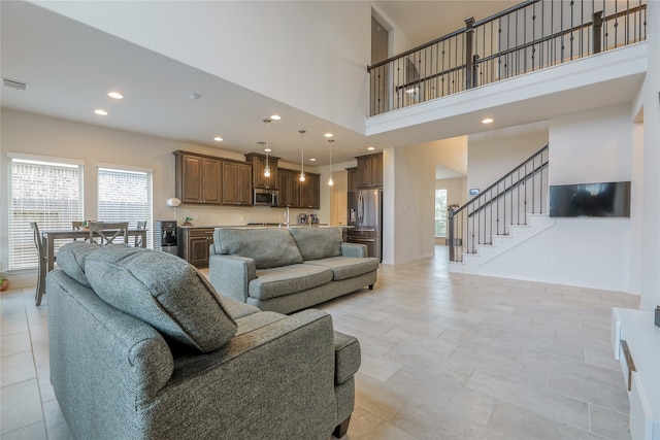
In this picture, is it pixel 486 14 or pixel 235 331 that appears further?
pixel 486 14

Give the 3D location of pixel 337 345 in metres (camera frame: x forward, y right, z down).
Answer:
(1.34, 0.04, 0.61)

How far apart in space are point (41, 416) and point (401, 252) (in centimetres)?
630

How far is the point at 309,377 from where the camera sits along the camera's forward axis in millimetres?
1142

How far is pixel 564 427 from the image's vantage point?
148cm

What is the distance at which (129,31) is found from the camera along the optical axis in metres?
2.69

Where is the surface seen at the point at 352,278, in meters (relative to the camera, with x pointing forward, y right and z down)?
(3.84, 0.31, 0.82)

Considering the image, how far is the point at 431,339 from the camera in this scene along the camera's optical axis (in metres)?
2.51

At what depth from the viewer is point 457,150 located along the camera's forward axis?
30.6 ft

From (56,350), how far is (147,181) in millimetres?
5122

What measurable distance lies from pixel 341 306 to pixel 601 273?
13.8 ft

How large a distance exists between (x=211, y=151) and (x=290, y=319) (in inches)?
255

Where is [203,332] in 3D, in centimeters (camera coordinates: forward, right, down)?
(89, -41, 36)

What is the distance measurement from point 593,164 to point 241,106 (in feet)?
18.3

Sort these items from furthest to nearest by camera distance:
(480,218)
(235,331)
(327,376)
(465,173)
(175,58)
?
(465,173)
(480,218)
(175,58)
(327,376)
(235,331)

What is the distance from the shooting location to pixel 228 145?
655cm

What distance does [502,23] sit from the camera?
7.55 meters

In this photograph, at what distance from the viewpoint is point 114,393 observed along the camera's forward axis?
801 millimetres

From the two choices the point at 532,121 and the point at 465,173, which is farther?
the point at 465,173

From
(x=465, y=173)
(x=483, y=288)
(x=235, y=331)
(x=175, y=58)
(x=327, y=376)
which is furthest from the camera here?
(x=465, y=173)

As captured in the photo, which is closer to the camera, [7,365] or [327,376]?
[327,376]

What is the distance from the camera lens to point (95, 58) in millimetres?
2963

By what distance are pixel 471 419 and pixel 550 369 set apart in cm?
99
